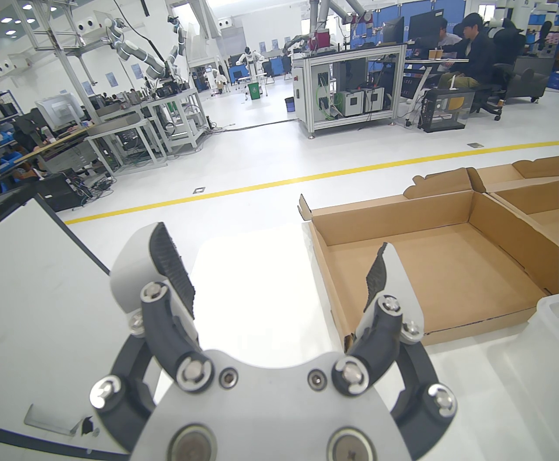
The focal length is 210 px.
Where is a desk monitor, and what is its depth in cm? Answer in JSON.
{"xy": [393, 29], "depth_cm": 232.5}
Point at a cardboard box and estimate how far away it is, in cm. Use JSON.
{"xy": [480, 268], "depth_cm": 31.2}
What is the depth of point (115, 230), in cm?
198.3
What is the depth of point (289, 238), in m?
0.46
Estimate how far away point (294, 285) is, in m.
0.37
